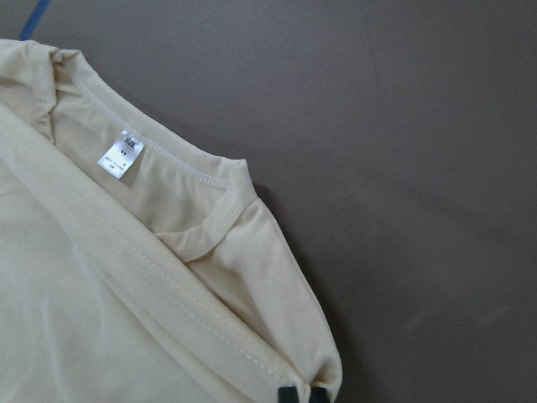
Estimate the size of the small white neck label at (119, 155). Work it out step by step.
True size ≈ 2.7 cm
Edge pixels: (107, 171), (134, 137)
Size in the image = √((134 − 107)² + (171 − 137)²) = 43 px
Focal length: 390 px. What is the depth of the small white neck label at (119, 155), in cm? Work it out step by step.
Depth = focal length × true size / size in the image = 390 × 2.7 / 43 = 24.5 cm
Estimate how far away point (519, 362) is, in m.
0.165
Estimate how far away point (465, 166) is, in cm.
17.9
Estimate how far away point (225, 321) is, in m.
0.180
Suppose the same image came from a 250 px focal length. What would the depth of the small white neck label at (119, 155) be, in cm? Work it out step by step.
Depth = focal length × true size / size in the image = 250 × 2.7 / 43 = 15.7 cm
